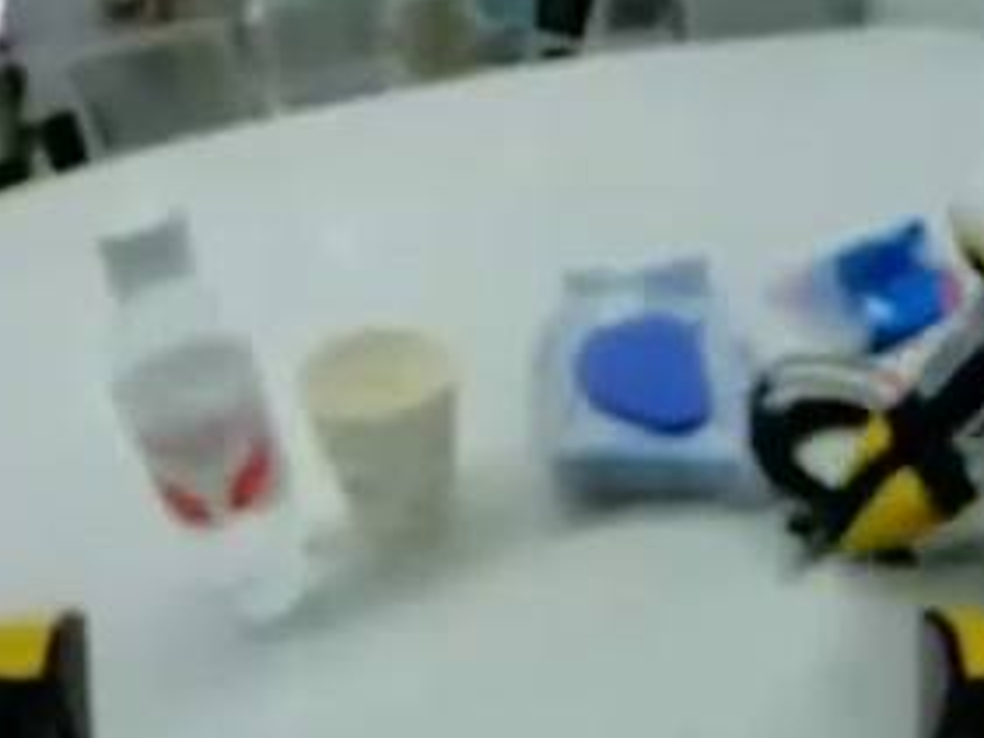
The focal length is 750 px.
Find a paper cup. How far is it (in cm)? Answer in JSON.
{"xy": [379, 386], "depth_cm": 30.7}
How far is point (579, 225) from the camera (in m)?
0.65
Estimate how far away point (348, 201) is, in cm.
74.9
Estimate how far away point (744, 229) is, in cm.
61.2
